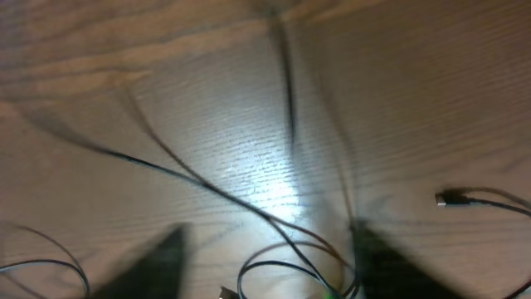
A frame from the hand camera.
The horizontal offset in the image from the tool tip to the small plug at (450, 198) is 0.189m to the right.
Measured along the approach axis, the fingertips are short of the small plug at (450, 198) by 0.155m.
